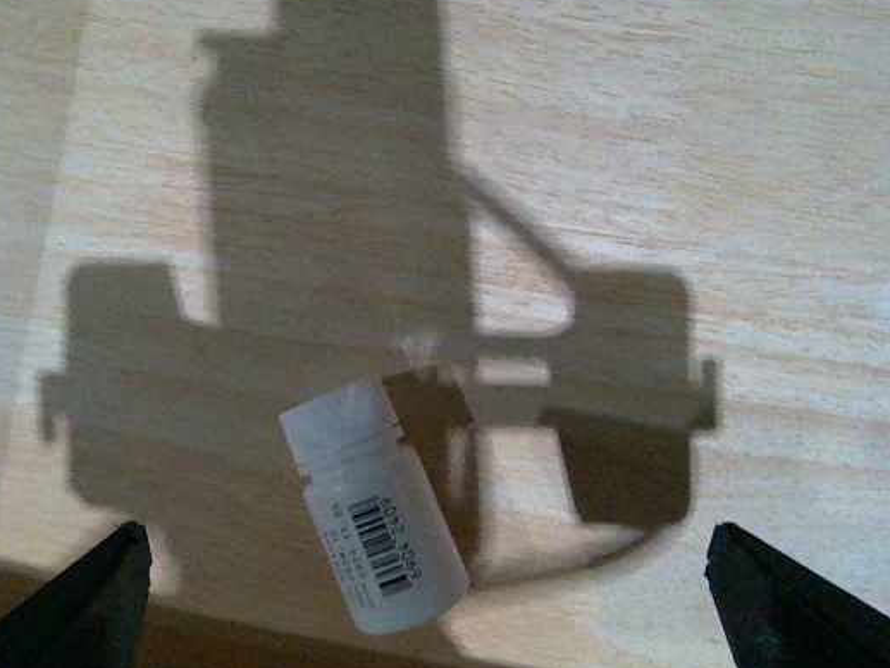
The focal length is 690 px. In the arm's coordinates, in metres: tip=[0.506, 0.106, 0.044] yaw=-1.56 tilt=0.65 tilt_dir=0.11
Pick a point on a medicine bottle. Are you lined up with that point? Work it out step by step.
Medicine bottle: pixel (372, 510)
Going straight down, the gripper lands at: (421, 528)
Gap right in the image ~ -0.010 m
Gap up in the image ~ 0.004 m
Image right, in the arm's axes = (cos(yaw), sin(yaw)) = (cos(-1.56), sin(-1.56)) = (0.011, -1.000)
Image up, in the arm's axes = (-sin(yaw), cos(yaw)) = (1.000, 0.011)
Move = gap right * image right + gap up * image up = -0.010 * (0.011, -1.000) + 0.004 * (1.000, 0.011) = (0.004, 0.010) m
Target = tip + move = (0.506, 0.106) + (0.004, 0.010) = (0.510, 0.116) m
Distance to move = sqrt(0.004**2 + 0.010**2) = 0.011 m
Lined up (within 0.02 m)? 0.011 < 0.02, so yes
